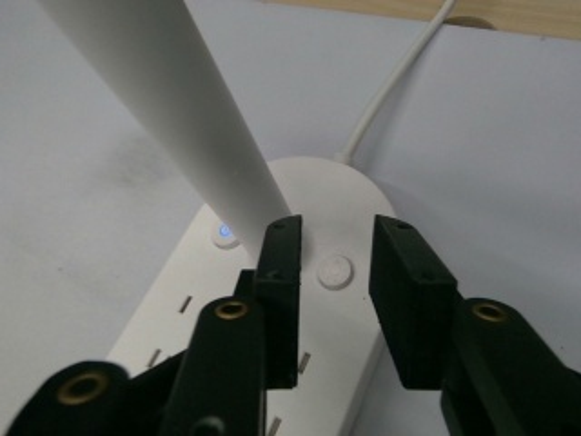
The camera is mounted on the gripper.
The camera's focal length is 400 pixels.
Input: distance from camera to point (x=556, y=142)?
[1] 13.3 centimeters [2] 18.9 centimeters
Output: 2
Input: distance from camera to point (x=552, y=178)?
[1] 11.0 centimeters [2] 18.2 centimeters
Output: 2
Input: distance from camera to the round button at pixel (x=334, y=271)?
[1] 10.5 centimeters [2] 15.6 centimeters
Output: 2
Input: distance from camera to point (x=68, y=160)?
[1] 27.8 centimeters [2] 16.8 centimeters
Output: 1
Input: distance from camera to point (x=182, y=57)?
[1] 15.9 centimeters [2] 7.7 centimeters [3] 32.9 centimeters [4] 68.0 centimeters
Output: 2
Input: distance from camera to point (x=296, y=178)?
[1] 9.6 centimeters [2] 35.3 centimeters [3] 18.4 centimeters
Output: 3
